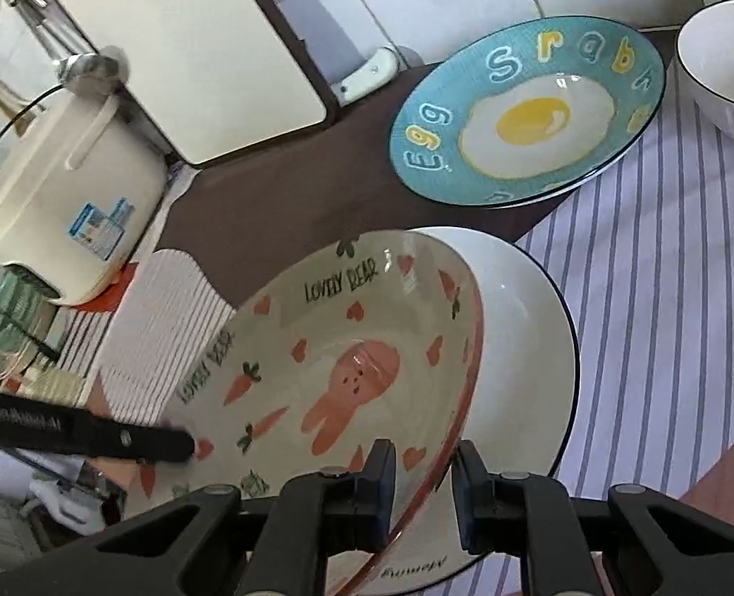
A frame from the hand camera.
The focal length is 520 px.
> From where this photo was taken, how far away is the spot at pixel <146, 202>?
63.8 cm
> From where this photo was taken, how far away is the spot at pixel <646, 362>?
21.2 cm
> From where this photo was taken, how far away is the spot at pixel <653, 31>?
32.3 cm
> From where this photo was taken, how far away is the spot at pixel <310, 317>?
23.1 cm
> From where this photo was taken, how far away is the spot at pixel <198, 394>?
23.1 cm
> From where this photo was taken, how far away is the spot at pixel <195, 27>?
45.1 cm
